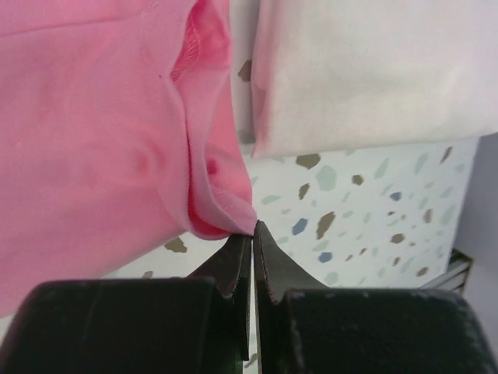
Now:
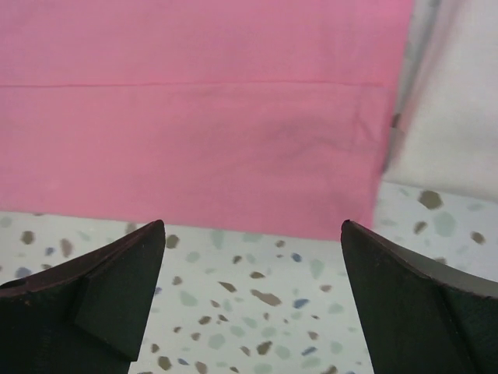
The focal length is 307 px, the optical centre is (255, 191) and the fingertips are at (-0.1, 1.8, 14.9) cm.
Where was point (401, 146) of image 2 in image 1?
[267, 112]
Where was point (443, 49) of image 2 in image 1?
out of view
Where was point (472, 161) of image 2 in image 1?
[354, 111]
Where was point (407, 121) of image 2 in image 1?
[267, 74]
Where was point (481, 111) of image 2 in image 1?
[357, 46]
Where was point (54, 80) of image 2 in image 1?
out of view
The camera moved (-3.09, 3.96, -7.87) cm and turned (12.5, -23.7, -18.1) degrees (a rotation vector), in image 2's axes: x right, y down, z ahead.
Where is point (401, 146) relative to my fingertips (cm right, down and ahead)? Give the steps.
Same point in image 1: (267, 112)
Lens distortion: small
Corrected for the turn = (267, 112) rotated by (-12.5, 23.7, 18.1) degrees = (417, 205)
Shift in y = 205 - 146 = 59 px
Pixels from centre = 205 - 191 = 14 px
Depth = (focal length * move down - pixels from centre * move ahead) / shift = (307 * 3.96 - 14 * (-7.87)) / 59 = (1215.72 - (-110.18)) / 59 = 1325.9 / 59 = 22.5 cm
Right of the camera = (x - centre x) * depth / focal length = (401 - 255) * 22.5 / 307 = 10.7 cm
Down from the camera = (y - centre y) * depth / focal length = (146 - 191) * 22.5 / 307 = -3.3 cm
Offset = (right, down, depth) - fingertips = (10.7, -3.3, 22.5) - (-0.1, 1.8, 14.9) = (10.8, -5.1, 7.6) cm
Between the fingers? no
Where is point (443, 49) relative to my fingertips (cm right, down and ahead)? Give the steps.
Same point in image 1: out of view, so can't triangulate
Depth ~ 19.5 cm
Right of the camera ~ 12.1 cm
Down from the camera ~ -9.2 cm
Offset = (right, down, depth) - fingertips = (12.1, -9.2, 19.5) - (-0.1, 1.8, 14.9) = (12.2, -11.0, 4.6) cm
Between the fingers? no
